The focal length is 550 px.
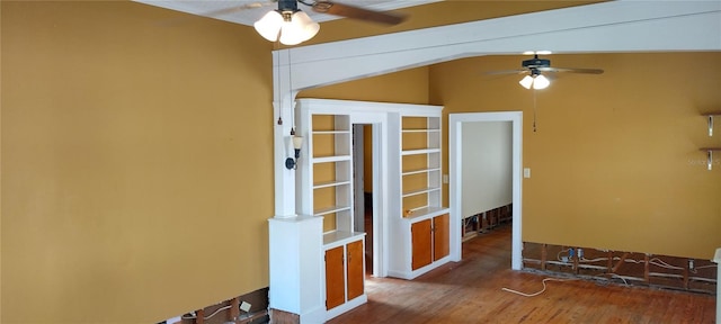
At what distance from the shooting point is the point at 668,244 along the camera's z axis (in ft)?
19.0

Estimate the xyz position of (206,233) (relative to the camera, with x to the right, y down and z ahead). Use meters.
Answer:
(-1.25, 0.58, 4.47)

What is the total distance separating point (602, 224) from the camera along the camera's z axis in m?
6.16

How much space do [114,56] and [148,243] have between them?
136 centimetres

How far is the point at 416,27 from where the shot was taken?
388cm

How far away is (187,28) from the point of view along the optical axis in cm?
427

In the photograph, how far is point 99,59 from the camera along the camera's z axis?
3.71m

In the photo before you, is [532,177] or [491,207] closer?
[532,177]

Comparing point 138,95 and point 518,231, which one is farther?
point 518,231

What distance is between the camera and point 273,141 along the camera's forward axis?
4.98m

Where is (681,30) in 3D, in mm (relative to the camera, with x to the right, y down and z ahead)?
(1660, -680, 2855)

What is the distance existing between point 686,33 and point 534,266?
4.39 m

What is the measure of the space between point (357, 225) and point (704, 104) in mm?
4350

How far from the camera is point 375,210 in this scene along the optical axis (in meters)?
6.53

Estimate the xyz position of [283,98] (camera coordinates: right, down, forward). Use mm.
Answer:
(-681, -561, 4863)

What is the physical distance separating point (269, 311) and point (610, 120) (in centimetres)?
412

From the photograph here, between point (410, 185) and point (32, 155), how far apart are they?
4.54 meters

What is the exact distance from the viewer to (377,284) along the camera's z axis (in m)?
6.27

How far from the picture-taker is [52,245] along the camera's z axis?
3527 millimetres

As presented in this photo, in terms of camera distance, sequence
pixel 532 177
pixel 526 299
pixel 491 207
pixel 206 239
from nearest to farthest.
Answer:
pixel 206 239 → pixel 526 299 → pixel 532 177 → pixel 491 207

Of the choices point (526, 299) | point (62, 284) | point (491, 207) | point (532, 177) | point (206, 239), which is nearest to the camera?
point (62, 284)

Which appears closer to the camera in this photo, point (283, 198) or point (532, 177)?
point (283, 198)

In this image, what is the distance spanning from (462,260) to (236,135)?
3.89 metres
